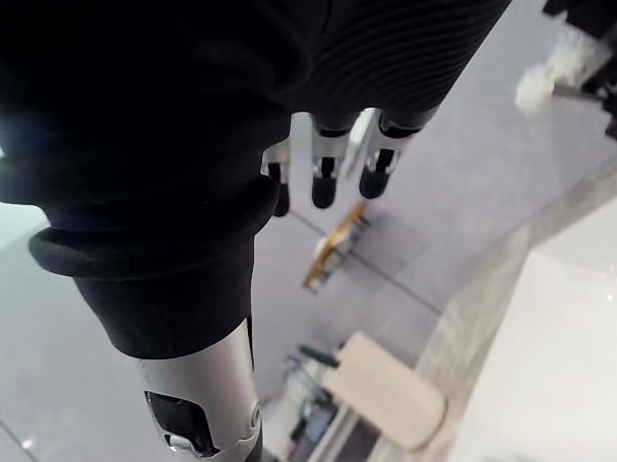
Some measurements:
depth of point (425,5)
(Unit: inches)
2.5in
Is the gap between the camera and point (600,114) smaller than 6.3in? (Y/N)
N
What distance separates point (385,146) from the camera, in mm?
138mm
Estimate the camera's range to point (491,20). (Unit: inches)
2.9in
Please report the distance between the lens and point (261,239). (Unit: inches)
43.0in
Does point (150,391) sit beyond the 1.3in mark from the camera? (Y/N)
Y
